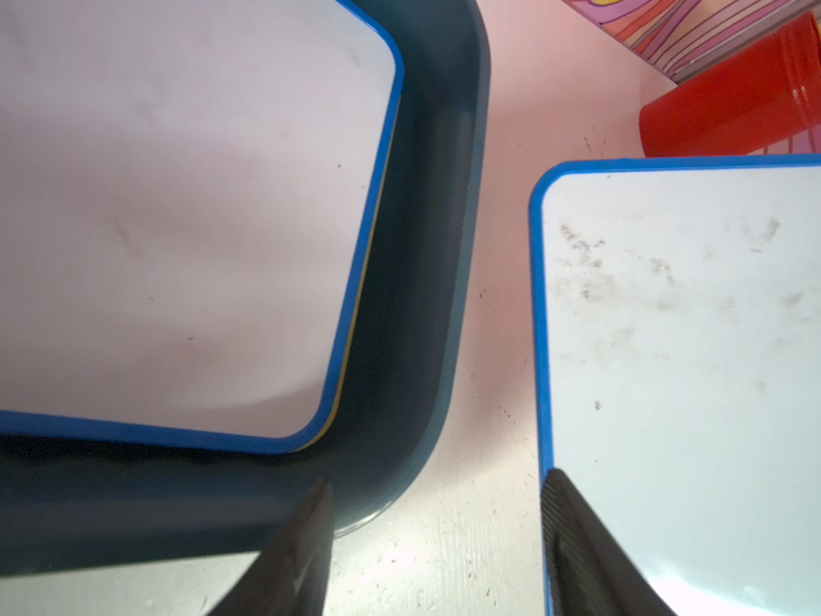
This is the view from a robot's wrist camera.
Give the fingertip-relative position of the blue-edged whiteboard at <727, 276>, gripper frame. Use millimetres. Use signs: + is left and down and forward.
=> -140, -27, +84
